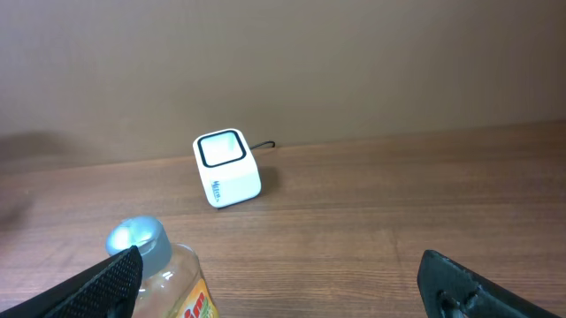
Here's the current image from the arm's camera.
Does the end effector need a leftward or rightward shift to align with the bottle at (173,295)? Left.
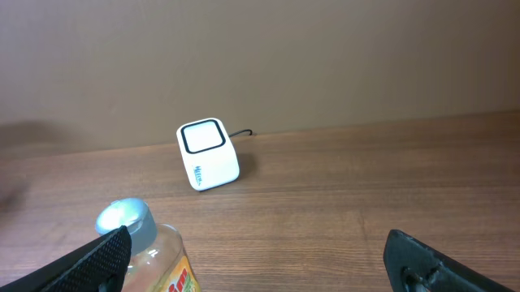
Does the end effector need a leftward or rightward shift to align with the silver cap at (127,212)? Left.
